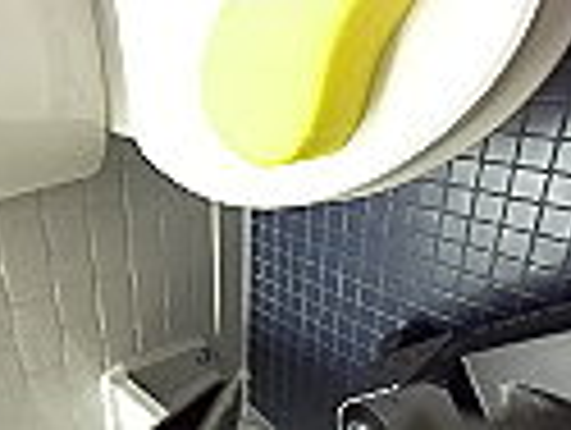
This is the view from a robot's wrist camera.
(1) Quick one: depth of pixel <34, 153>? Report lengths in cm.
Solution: 48.9 cm
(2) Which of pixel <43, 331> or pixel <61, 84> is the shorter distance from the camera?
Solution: pixel <61, 84>
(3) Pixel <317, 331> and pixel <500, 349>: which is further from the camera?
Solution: pixel <317, 331>
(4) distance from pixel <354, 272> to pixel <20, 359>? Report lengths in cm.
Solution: 68.2 cm
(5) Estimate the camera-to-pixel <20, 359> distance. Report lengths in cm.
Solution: 76.2 cm
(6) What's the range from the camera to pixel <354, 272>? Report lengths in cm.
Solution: 89.3 cm
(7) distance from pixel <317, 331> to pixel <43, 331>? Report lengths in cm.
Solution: 60.0 cm
